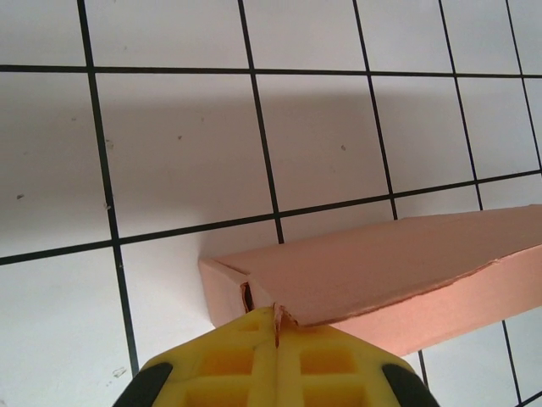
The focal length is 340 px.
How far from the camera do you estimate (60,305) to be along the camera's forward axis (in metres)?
0.174

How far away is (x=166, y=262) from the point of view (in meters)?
0.196

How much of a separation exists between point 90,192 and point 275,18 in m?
0.174

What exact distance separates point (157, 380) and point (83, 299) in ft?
0.476

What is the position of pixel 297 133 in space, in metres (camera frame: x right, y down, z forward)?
(0.020, -0.051, 0.238)

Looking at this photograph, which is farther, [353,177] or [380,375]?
[353,177]

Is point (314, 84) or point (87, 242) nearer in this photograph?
point (87, 242)

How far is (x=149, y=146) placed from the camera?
0.199 metres

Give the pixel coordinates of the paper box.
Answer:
(398,267)

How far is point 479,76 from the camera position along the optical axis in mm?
319

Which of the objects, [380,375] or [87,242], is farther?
[87,242]

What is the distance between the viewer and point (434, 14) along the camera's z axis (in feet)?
0.997

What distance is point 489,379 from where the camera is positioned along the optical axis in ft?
0.922

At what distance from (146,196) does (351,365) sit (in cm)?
16.1

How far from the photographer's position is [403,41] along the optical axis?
0.286 metres

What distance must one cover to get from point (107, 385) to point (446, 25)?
388 mm

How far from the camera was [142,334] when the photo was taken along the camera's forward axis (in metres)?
0.187

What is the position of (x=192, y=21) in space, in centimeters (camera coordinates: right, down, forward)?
(-5.0, -12.0, 21.7)
